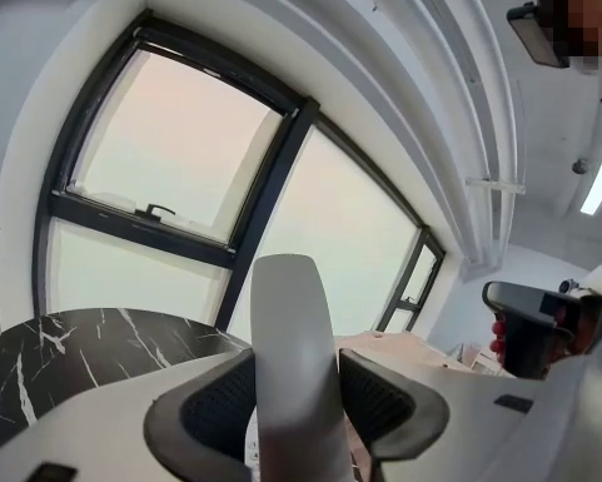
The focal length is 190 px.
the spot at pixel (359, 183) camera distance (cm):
125.2
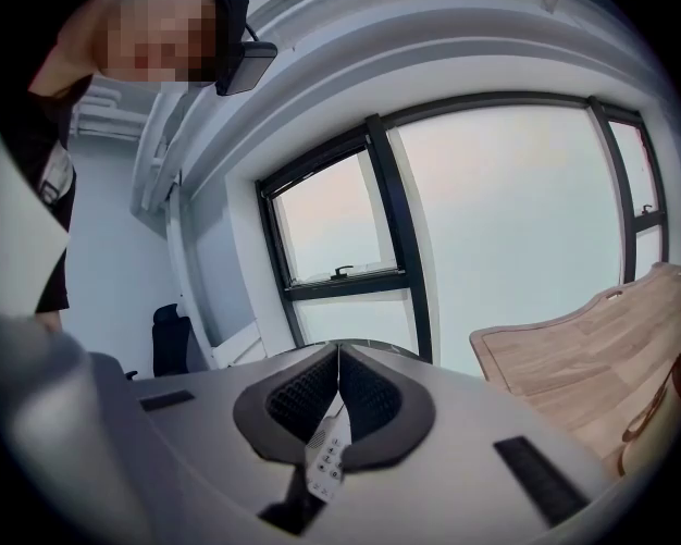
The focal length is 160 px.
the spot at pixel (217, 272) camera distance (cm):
110.3
